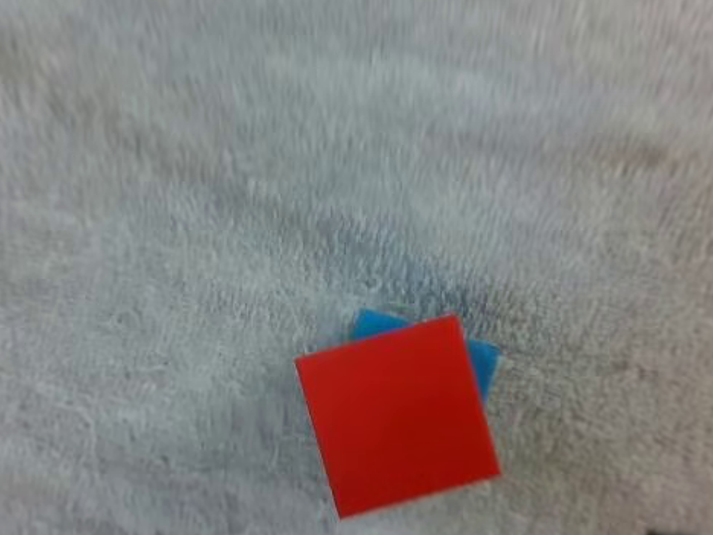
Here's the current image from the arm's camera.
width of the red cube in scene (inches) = 1.5
